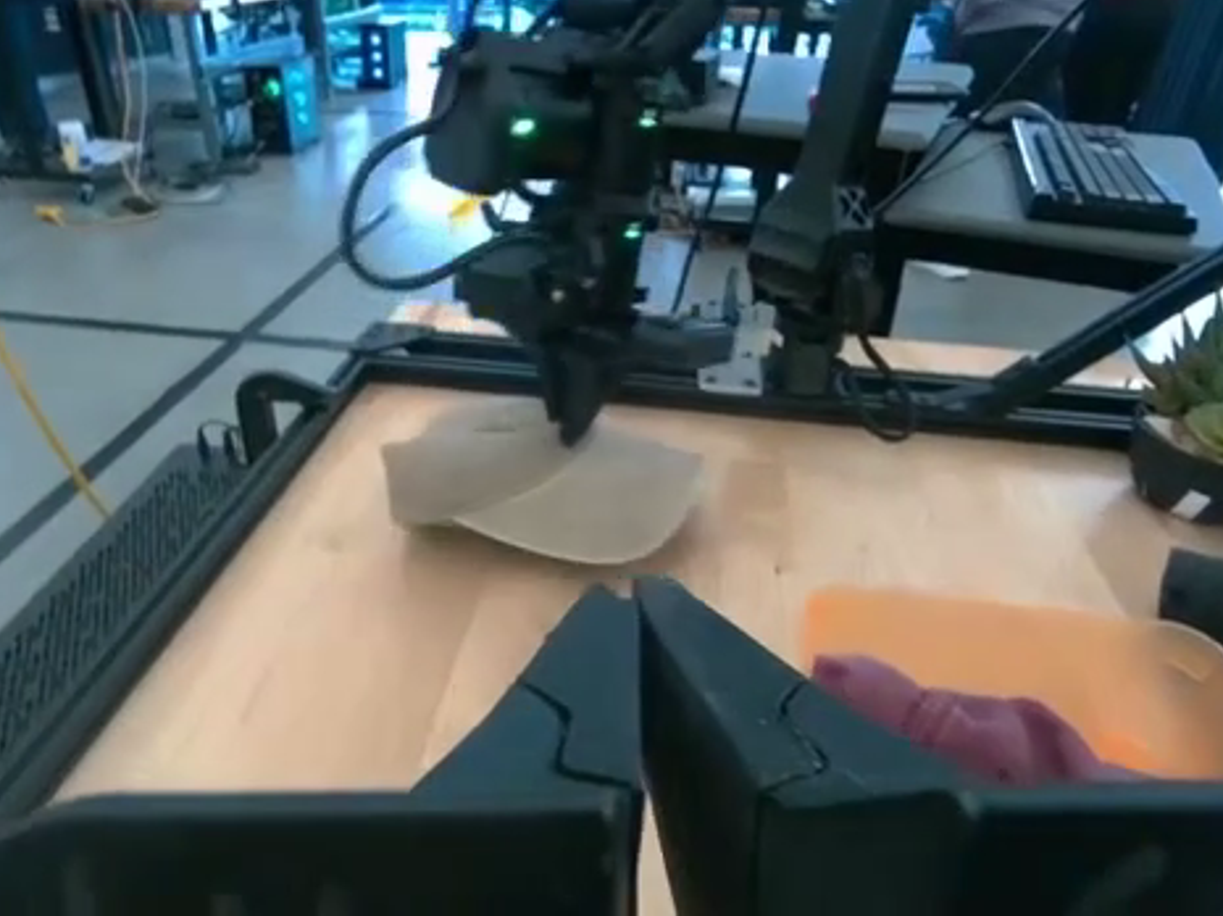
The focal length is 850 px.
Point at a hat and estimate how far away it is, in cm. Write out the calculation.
Pixel: (585, 504)
Edge pixels: (392, 445), (687, 510)
Apparent span = √((687 - 392)² + (510 - 445)²) = 302 px
Actual span ≈ 19.5 cm
Distance from the camera = focal length · actual span / apparent span = 850 · 19.5 / 302 = 54.9 cm
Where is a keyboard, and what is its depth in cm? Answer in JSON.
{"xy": [1090, 182], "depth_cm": 94.8}
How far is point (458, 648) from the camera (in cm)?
46.6
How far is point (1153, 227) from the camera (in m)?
0.873
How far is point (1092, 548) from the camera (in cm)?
54.6
